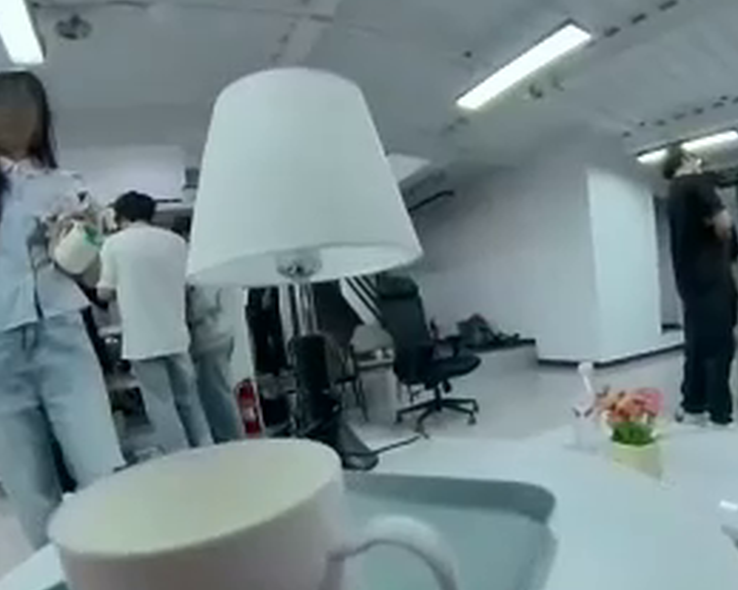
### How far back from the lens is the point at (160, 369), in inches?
around 102.7 inches

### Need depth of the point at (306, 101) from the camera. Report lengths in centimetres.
around 36.0 centimetres

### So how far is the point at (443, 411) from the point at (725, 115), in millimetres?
around 4542 millimetres

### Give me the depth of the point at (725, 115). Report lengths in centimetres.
around 379.4 centimetres

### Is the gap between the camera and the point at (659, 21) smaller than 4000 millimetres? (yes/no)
yes

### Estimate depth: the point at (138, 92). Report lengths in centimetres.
around 357.5 centimetres

